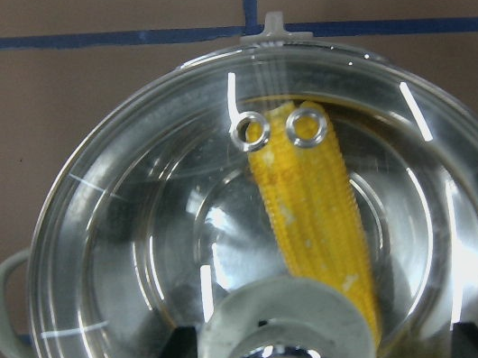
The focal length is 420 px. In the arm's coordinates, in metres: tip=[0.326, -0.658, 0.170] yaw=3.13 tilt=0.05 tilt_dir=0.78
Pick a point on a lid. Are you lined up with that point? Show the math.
Lid: pixel (303, 159)
Going straight down, the gripper lands at: (322, 335)
Offset right in the image ≈ -0.007 m
Offset up in the image ≈ 0.063 m
Image right, in the arm's axes = (cos(yaw), sin(yaw)) = (cos(3.13), sin(3.13)) = (-1.000, 0.012)
Image up, in the arm's axes = (-sin(yaw), cos(yaw)) = (-0.012, -1.000)
Move = offset right × image right + offset up × image up = -0.007 × (-1.000, 0.012) + 0.063 × (-0.012, -1.000) = (0.006, -0.063) m
Target = tip + move = (0.326, -0.658) + (0.006, -0.063) = (0.332, -0.721) m
Length of the move = √(0.006² + (-0.063)²) = 0.063 m
Lined up (within 0.02 m)? 0.063 ≥ 0.02, so no
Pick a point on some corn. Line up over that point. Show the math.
Corn: pixel (305, 189)
Going straight down, the gripper lands at: (322, 335)
Offset right in the image ≈ -0.007 m
Offset up in the image ≈ 0.046 m
Image right, in the arm's axes = (cos(yaw), sin(yaw)) = (cos(3.13), sin(3.13)) = (-1.000, 0.012)
Image up, in the arm's axes = (-sin(yaw), cos(yaw)) = (-0.012, -1.000)
Move = offset right × image right + offset up × image up = -0.007 × (-1.000, 0.012) + 0.046 × (-0.012, -1.000) = (0.006, -0.046) m
Target = tip + move = (0.326, -0.658) + (0.006, -0.046) = (0.332, -0.704) m
Length of the move = √(0.006² + (-0.046)²) = 0.046 m
Lined up before the move (within 0.02 m)? 0.046 ≥ 0.02, so no
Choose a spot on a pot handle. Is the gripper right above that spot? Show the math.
Pot handle: pixel (16, 352)
Going straight down, the gripper lands at: (322, 335)
Offset right in the image ≈ -0.156 m
Offset up in the image ≈ -0.033 m
Image right, in the arm's axes = (cos(yaw), sin(yaw)) = (cos(3.13), sin(3.13)) = (-1.000, 0.012)
Image up, in the arm's axes = (-sin(yaw), cos(yaw)) = (-0.012, -1.000)
Move = offset right × image right + offset up × image up = -0.156 × (-1.000, 0.012) + (-0.033) × (-0.012, -1.000) = (0.156, 0.031) m
Target = tip + move = (0.326, -0.658) + (0.156, 0.031) = (0.482, -0.627) m
Length of the move = √(0.156² + 0.031²) = 0.159 m
Lined up (within 0.02 m)? 0.159 ≥ 0.02, so no
